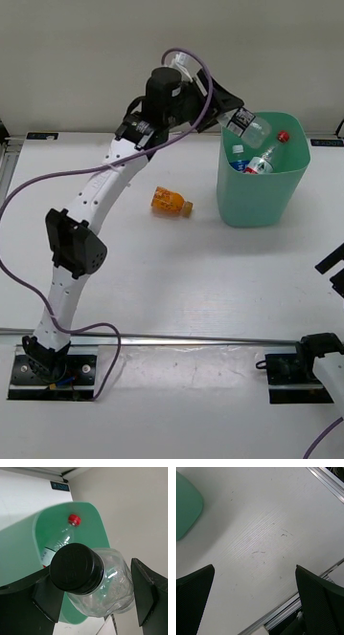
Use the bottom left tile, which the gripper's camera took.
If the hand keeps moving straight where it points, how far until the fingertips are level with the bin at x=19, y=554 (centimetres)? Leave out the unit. 5.0
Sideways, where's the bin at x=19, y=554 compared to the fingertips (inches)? 4.9 left
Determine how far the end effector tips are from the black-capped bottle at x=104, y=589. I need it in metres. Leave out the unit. 0.036
